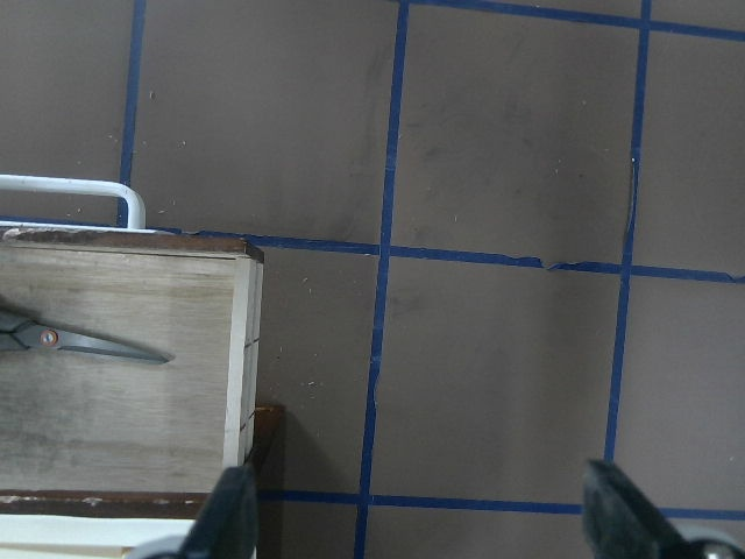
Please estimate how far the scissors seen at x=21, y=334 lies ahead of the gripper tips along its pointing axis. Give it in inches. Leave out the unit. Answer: 8.1
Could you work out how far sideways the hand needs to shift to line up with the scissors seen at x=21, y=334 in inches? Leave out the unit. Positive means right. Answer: -10.0
